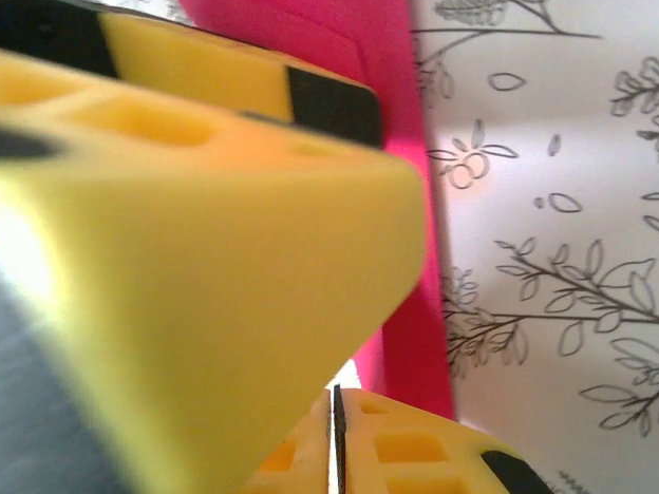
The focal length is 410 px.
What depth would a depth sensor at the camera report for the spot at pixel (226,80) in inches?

3.4 inches

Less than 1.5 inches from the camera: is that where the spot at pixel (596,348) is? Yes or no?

no

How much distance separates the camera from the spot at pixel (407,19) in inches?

3.3 inches

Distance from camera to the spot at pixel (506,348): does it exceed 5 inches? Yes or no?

no

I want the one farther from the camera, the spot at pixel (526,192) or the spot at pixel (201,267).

the spot at pixel (526,192)

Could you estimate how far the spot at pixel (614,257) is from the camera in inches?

2.5 inches

